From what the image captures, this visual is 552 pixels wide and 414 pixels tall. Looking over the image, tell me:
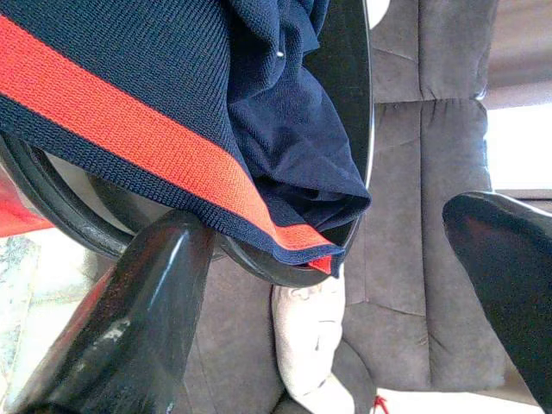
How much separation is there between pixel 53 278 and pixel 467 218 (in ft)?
2.91

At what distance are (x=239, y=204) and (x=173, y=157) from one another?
0.02 meters

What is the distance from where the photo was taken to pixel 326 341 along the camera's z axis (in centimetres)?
70.5

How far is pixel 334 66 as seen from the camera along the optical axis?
1.145 ft

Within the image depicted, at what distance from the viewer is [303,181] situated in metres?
0.17

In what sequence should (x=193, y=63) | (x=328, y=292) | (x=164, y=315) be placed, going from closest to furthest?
(x=164, y=315) → (x=193, y=63) → (x=328, y=292)

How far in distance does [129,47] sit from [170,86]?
12mm

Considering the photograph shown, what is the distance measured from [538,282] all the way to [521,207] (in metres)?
0.02

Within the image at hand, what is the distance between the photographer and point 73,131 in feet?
0.24

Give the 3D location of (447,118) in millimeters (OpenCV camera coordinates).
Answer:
(473, -236, 965)

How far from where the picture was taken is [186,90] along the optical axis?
0.289 ft

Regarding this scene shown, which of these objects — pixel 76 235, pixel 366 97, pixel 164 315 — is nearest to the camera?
pixel 164 315

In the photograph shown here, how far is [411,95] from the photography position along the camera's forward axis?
959mm

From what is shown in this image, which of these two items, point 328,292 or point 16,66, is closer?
point 16,66

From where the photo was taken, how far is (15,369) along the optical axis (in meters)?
0.70

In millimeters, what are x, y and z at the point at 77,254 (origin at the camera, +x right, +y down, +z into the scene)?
(-469, 118, 823)

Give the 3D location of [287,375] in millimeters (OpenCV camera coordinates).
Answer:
(24, 361, 734)

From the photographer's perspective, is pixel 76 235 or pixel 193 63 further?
pixel 76 235

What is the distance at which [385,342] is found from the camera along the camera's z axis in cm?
103.8

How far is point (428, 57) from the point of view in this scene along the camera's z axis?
923 mm

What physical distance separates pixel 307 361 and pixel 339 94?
1.819 feet

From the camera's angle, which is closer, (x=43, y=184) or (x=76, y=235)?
(x=43, y=184)
